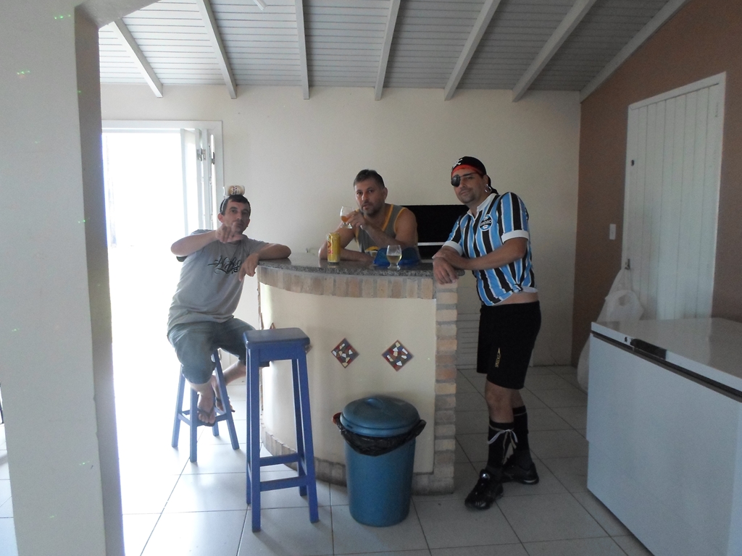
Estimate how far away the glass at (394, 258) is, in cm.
266.7
